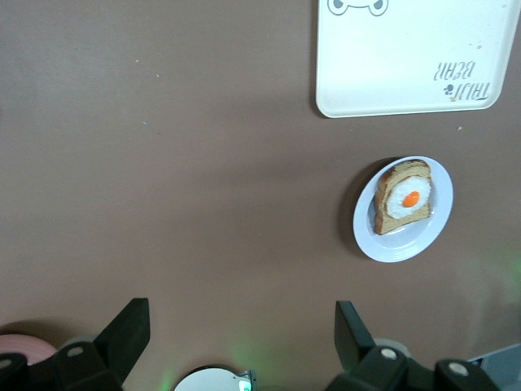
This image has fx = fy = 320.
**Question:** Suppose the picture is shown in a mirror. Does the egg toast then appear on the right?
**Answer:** No.

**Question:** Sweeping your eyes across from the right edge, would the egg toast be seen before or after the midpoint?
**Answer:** Before.

